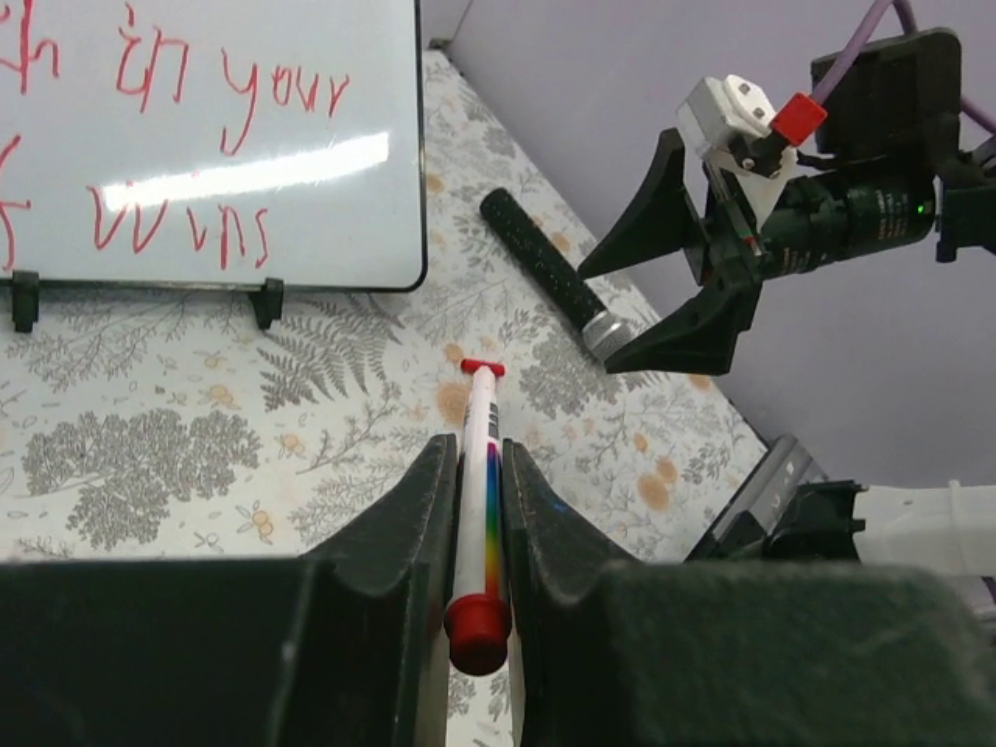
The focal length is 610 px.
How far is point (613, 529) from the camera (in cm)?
54.9
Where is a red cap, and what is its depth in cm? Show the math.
Location: (478, 618)
Endpoints: (478, 595), (478, 674)
Apparent size = 674 − 595 = 79 px
True size ≈ 1.1 cm
Depth = focal length × true size ÷ apparent size = 610 × 1.1 ÷ 79 = 8.5 cm
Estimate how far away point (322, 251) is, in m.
0.481
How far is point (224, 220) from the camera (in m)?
0.436
